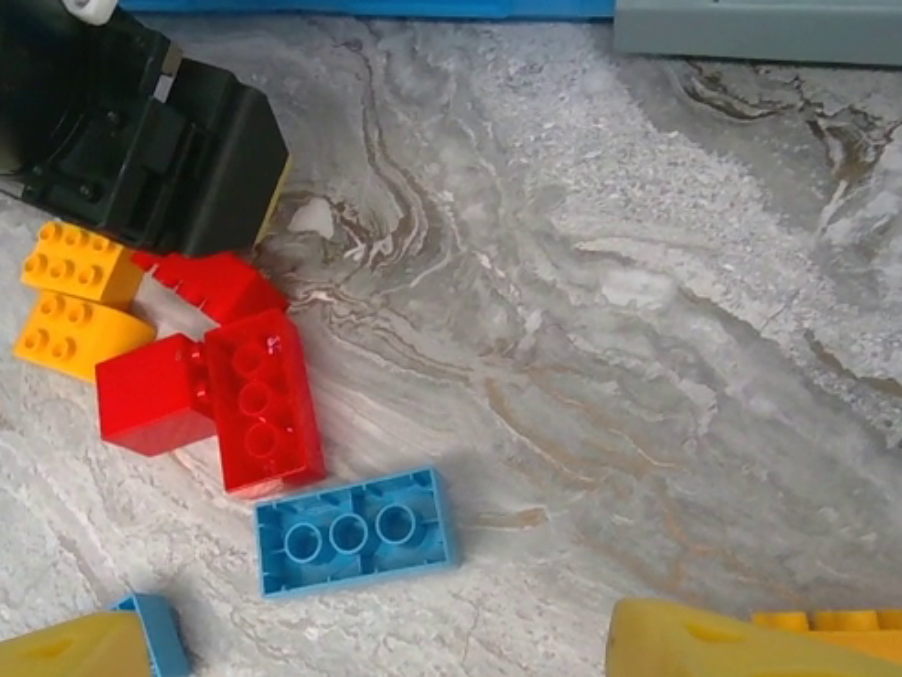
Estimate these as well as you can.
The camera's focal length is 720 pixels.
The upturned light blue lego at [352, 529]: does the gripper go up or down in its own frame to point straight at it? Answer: down
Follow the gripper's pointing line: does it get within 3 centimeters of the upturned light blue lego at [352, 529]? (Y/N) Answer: N
